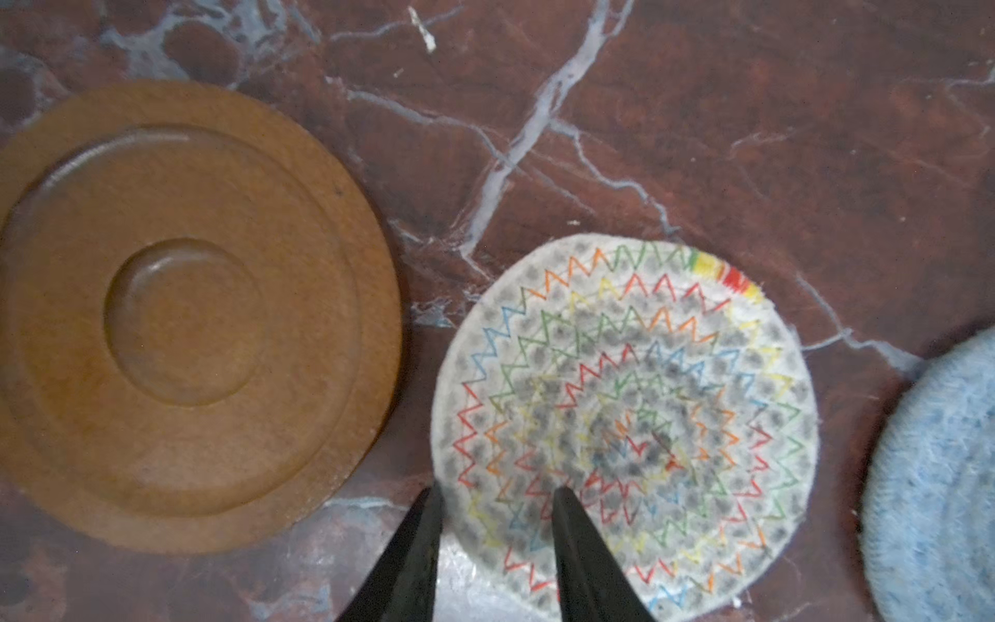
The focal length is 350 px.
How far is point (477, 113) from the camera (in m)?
0.096
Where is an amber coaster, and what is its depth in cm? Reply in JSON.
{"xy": [202, 305], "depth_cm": 8.9}
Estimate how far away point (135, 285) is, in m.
0.089
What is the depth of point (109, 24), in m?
0.092
